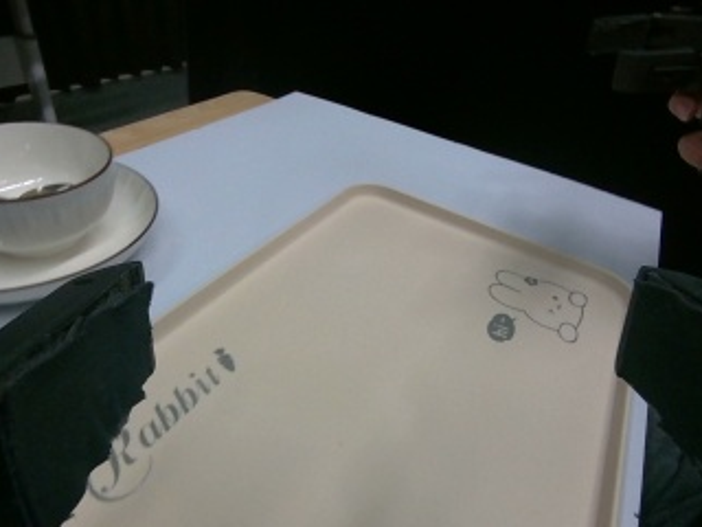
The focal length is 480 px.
[request] Does the gap between the lens and the tray at [369, 363] exceed 40 cm?
1) Yes
2) No
[reply] 2)
[request] Work out how far the bowl at [12, 187] is from the camera's viewpoint.
1) 33.8 cm
2) 60.2 cm
[reply] 1)
[request] How far does pixel [198, 444] lie from the point of view of this shot?
1) 42.0 cm
2) 23.8 cm
3) 13.5 cm
[reply] 2)
